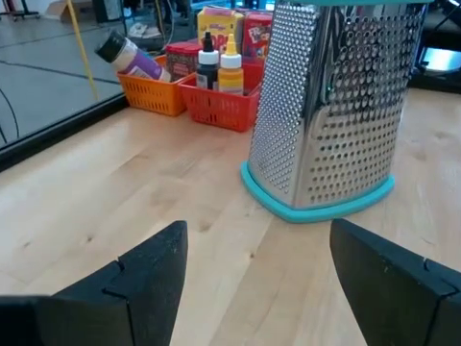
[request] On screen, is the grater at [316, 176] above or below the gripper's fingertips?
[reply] The grater at [316, 176] appears above the gripper's fingertips in the picture.
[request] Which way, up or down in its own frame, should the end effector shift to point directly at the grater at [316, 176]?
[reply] You'd move down.
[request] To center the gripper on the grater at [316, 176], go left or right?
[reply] Pretty sure it's right.
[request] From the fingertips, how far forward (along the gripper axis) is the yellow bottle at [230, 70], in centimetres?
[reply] Roughly 34.0cm ahead of the tips.
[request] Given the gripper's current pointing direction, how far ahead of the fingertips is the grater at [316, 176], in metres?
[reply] I'd say 0.160m.
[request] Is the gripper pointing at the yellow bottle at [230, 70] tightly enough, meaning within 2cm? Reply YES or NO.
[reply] NO
